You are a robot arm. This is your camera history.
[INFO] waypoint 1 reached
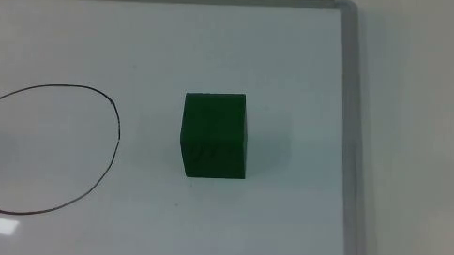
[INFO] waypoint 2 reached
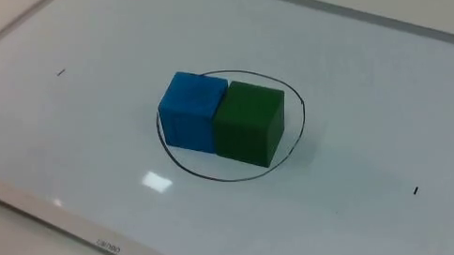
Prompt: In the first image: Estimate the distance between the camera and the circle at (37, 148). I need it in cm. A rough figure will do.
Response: Approx. 50 cm.

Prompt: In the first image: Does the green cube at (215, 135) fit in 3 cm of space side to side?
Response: No.

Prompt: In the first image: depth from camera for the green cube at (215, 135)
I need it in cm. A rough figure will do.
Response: Approx. 43 cm.

